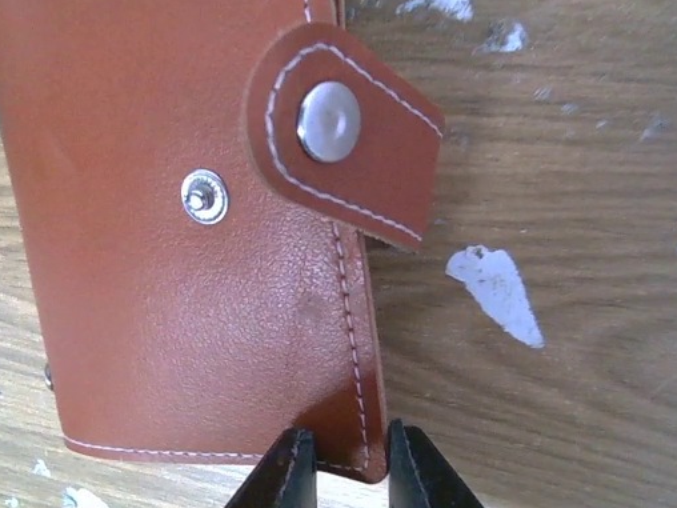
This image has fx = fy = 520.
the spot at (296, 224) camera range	8.0 centimetres
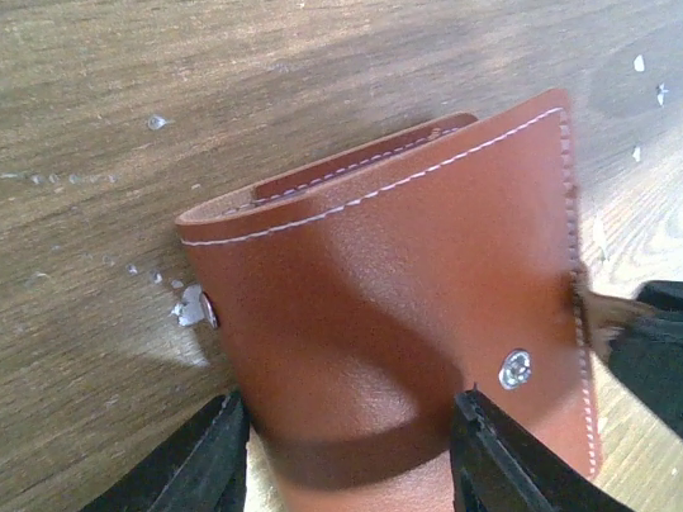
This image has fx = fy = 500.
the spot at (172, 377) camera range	9.0 centimetres
